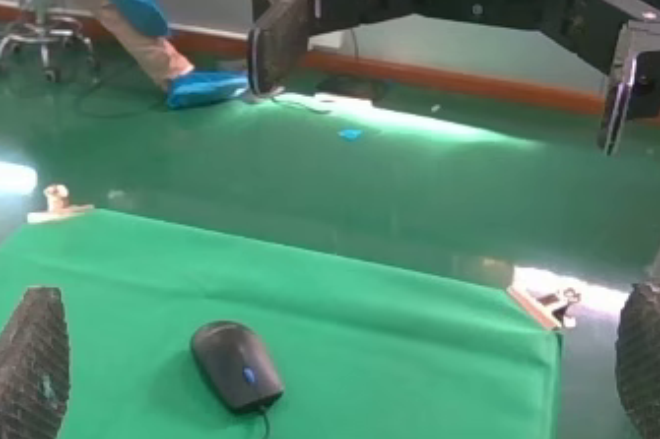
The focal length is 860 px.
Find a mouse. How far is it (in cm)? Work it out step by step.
Location: (229, 349)
Edges: (209, 381), (267, 352)
Size in pixels = sqrt((267 - 209)^2 + (381 - 352)^2) = 65 px
Real size: about 5.5 cm
Depth = focal length * real size / size in pixels = 860 * 5.5 / 65 = 72.8 cm
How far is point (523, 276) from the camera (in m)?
2.020
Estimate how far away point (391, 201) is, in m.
2.286
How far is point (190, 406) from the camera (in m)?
0.717
